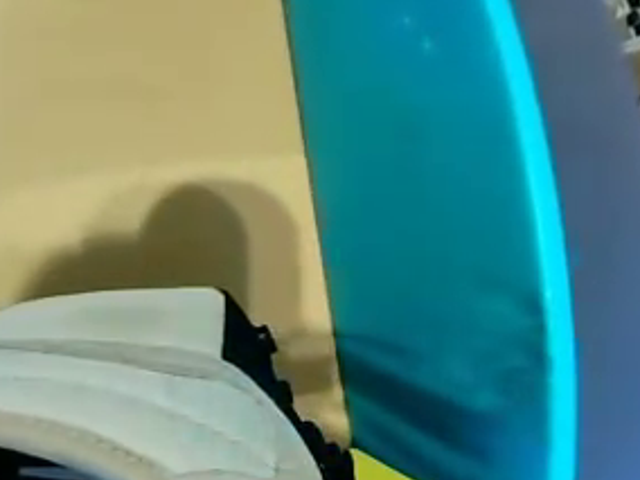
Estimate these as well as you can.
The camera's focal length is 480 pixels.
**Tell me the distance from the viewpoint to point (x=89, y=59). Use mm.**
193

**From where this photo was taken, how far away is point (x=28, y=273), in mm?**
178

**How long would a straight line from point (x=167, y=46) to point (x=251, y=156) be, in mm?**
69

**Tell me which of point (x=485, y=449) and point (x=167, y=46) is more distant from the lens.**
point (x=167, y=46)

